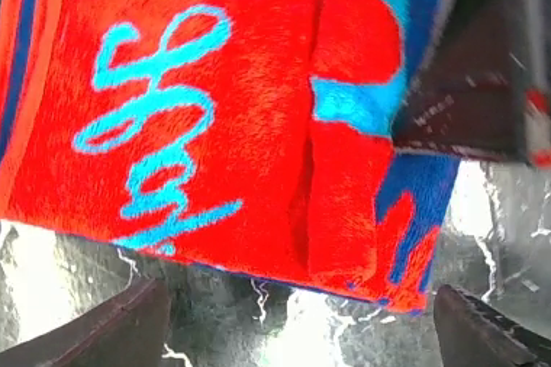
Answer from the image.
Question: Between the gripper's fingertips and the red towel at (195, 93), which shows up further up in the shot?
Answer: The red towel at (195, 93)

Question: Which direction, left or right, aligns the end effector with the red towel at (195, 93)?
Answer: Left

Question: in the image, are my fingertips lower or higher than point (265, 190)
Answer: Lower

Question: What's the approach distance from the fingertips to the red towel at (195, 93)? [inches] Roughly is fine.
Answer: About 4 inches

